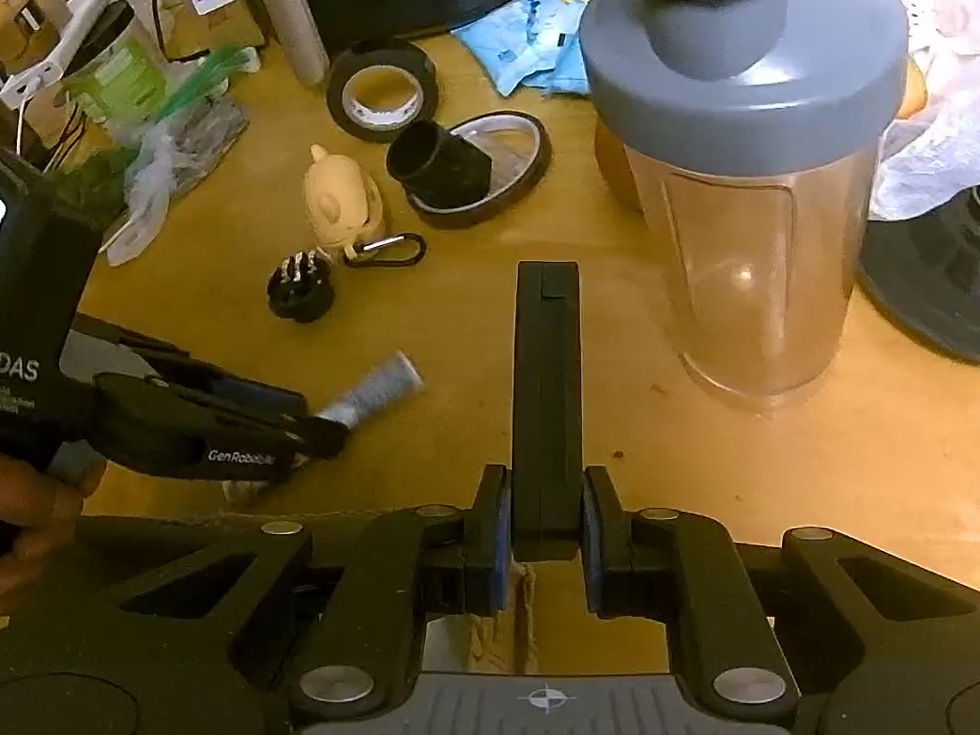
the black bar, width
~0.5 inches
